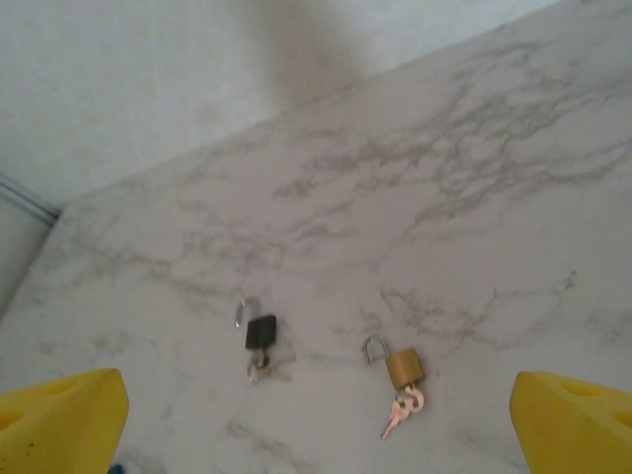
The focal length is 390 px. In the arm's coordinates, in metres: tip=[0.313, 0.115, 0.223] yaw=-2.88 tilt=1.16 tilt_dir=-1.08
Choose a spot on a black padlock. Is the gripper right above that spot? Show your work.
Black padlock: at (261, 331)
Where the gripper would land: below the picture
Offset right in the picture ≈ -0.162 m
Offset up in the picture ≈ 0.133 m
Picture right, in the arm's axes = (cos(yaw), sin(yaw)) = (cos(-2.88), sin(-2.88)) = (-0.966, -0.259)
Picture up, in the arm's axes = (-sin(yaw), cos(yaw)) = (0.259, -0.966)
Move = offset right × picture right + offset up × picture up = -0.162 × (-0.966, -0.259) + 0.133 × (0.259, -0.966) = (0.191, -0.087) m
Target = tip + move = (0.313, 0.115) + (0.191, -0.087) = (0.504, 0.028) m
Length of the move = √(0.191² + (-0.087)²) = 0.210 m
Lined up (within 0.02 m)? 0.210 ≥ 0.02, so no
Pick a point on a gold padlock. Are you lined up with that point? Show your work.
Gold padlock: at (404, 366)
Where the gripper would land: below the picture
Offset right in the picture ≈ -0.030 m
Offset up in the picture ≈ 0.078 m
Picture right, in the arm's axes = (cos(yaw), sin(yaw)) = (cos(-2.88), sin(-2.88)) = (-0.966, -0.259)
Picture up, in the arm's axes = (-sin(yaw), cos(yaw)) = (0.259, -0.966)
Move = offset right × picture right + offset up × picture up = -0.030 × (-0.966, -0.259) + 0.078 × (0.259, -0.966) = (0.049, -0.068) m
Target = tip + move = (0.313, 0.115) + (0.049, -0.068) = (0.362, 0.047) m
Length of the move = √(0.049² + (-0.068)²) = 0.084 m
Lined up (within 0.02 m)? 0.084 ≥ 0.02, so no
